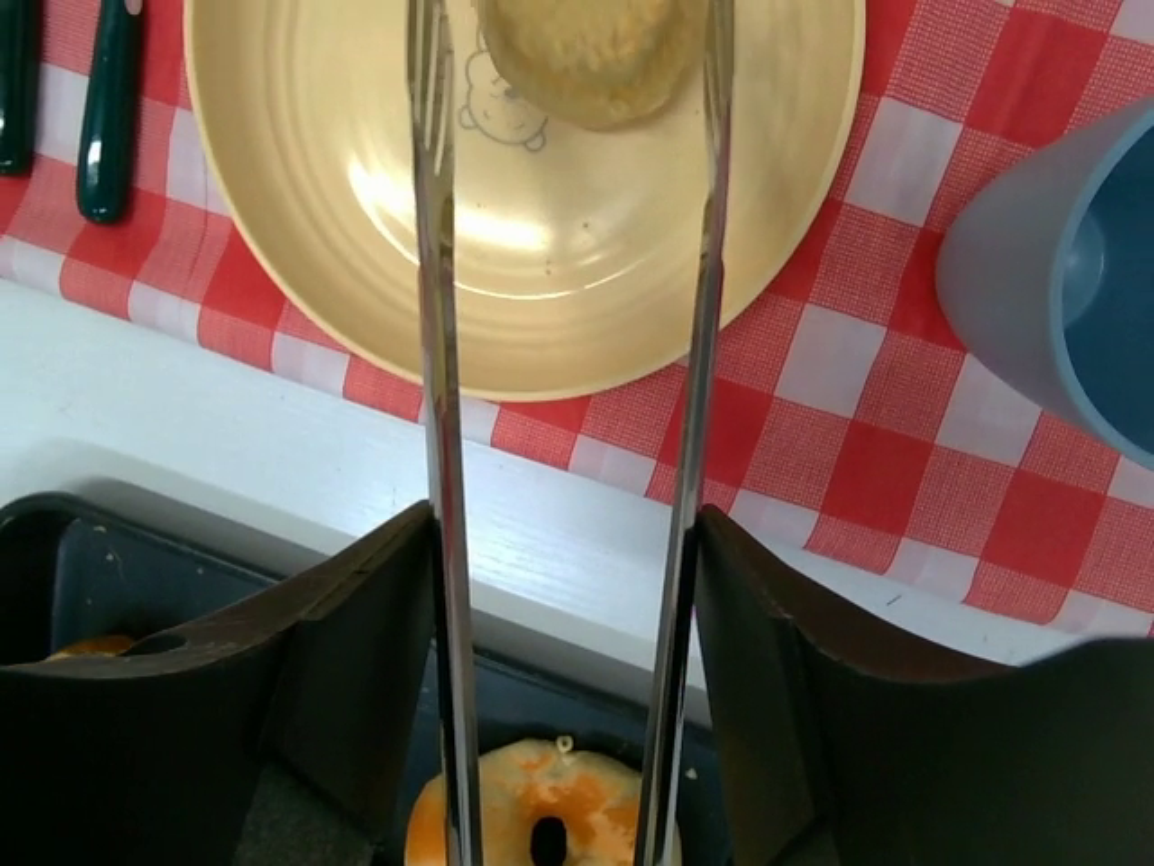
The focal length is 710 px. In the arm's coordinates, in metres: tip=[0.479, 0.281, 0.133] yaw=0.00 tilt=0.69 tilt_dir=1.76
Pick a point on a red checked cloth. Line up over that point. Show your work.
Red checked cloth: pixel (868, 446)
Going straight down, the gripper lands at: (619, 430)
Error right in the picture ≈ 0.083 m
Error up in the picture ≈ -0.004 m
Picture right, in the arm's axes = (cos(yaw), sin(yaw)) = (cos(0.00), sin(0.00)) = (1.000, 0.000)
Picture up, in the arm's axes = (-sin(yaw), cos(yaw)) = (0.000, 1.000)
Move = error right * picture right + error up * picture up = 0.083 * (1.000, 0.000) + (-0.004) * (0.000, 1.000) = (0.083, -0.004) m
Goal = tip + move = (0.479, 0.281) + (0.083, -0.004) = (0.562, 0.277) m
Length of the move = sqrt(0.083^2 + (-0.004)^2) = 0.083 m
Already lined up (within 0.02 m)? 0.083 >= 0.02, so no
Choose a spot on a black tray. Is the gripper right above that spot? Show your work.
Black tray: pixel (98, 572)
Going straight down, the gripper lands at: (619, 430)
Error right in the picture ≈ -0.225 m
Error up in the picture ≈ -0.073 m
Picture right, in the arm's axes = (cos(yaw), sin(yaw)) = (cos(0.00), sin(0.00)) = (1.000, 0.000)
Picture up, in the arm's axes = (-sin(yaw), cos(yaw)) = (0.000, 1.000)
Move = error right * picture right + error up * picture up = -0.225 * (1.000, 0.000) + (-0.073) * (0.000, 1.000) = (-0.225, -0.073) m
Goal = tip + move = (0.479, 0.281) + (-0.225, -0.073) = (0.254, 0.208) m
Length of the move = sqrt((-0.225)^2 + (-0.073)^2) = 0.237 m
Lined up (within 0.02 m)? 0.237 >= 0.02, so no
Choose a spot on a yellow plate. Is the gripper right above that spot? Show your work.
Yellow plate: pixel (579, 224)
Going straight down, the gripper lands at: (619, 430)
Error right in the picture ≈ -0.014 m
Error up in the picture ≈ 0.068 m
Picture right, in the arm's axes = (cos(yaw), sin(yaw)) = (cos(0.00), sin(0.00)) = (1.000, 0.000)
Picture up, in the arm's axes = (-sin(yaw), cos(yaw)) = (0.000, 1.000)
Move = error right * picture right + error up * picture up = -0.014 * (1.000, 0.000) + 0.068 * (0.000, 1.000) = (-0.014, 0.068) m
Goal = tip + move = (0.479, 0.281) + (-0.014, 0.068) = (0.465, 0.349) m
Length of the move = sqrt((-0.014)^2 + 0.068^2) = 0.069 m
Lined up (within 0.02 m)? 0.069 >= 0.02, so no
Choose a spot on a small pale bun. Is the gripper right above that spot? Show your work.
Small pale bun: pixel (599, 64)
Going straight down, the gripper lands at: (619, 430)
Error right in the picture ≈ -0.003 m
Error up in the picture ≈ 0.107 m
Picture right, in the arm's axes = (cos(yaw), sin(yaw)) = (cos(0.00), sin(0.00)) = (1.000, 0.000)
Picture up, in the arm's axes = (-sin(yaw), cos(yaw)) = (0.000, 1.000)
Move = error right * picture right + error up * picture up = -0.003 * (1.000, 0.000) + 0.107 * (0.000, 1.000) = (-0.003, 0.107) m
Goal = tip + move = (0.479, 0.281) + (-0.003, 0.107) = (0.476, 0.388) m
Length of the move = sqrt((-0.003)^2 + 0.107^2) = 0.107 m
Lined up (within 0.02 m)? 0.107 >= 0.02, so no
